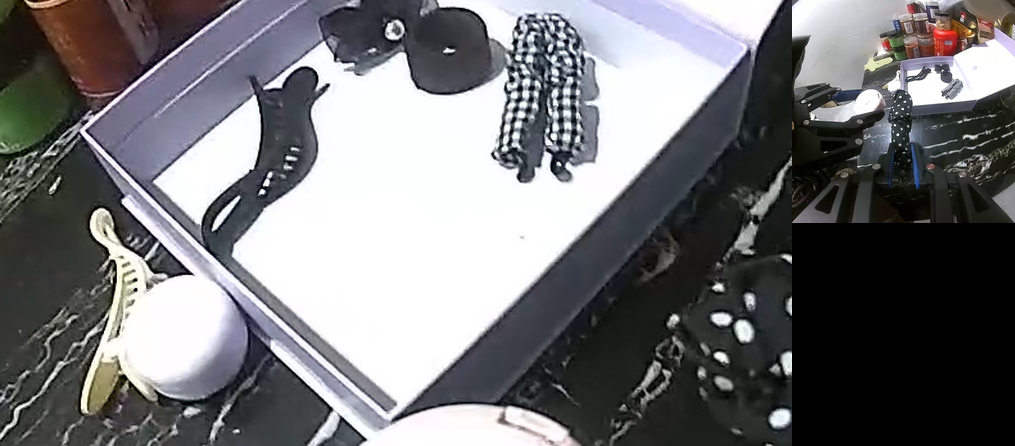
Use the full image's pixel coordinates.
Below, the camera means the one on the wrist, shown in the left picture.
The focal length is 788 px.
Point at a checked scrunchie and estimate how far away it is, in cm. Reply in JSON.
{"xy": [544, 97], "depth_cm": 36.8}
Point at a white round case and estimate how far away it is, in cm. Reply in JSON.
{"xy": [186, 334], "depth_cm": 30.5}
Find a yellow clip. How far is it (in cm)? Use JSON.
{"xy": [128, 288], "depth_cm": 34.8}
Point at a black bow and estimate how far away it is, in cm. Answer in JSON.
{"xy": [369, 22], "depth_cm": 39.7}
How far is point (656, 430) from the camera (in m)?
0.304
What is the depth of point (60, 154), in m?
0.413
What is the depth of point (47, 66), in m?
0.393
